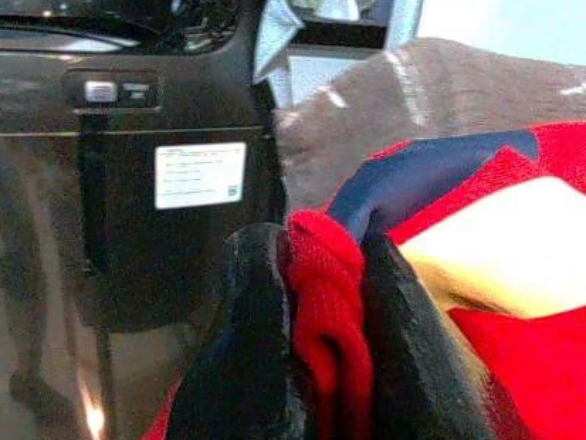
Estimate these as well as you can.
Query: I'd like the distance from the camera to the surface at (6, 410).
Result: 44.5 cm
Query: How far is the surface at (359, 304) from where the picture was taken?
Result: 7.1 cm
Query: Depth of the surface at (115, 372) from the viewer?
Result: 45.5 cm
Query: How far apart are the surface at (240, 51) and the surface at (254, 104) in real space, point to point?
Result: 3.5 cm
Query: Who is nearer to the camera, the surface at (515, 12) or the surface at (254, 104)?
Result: The surface at (515, 12)
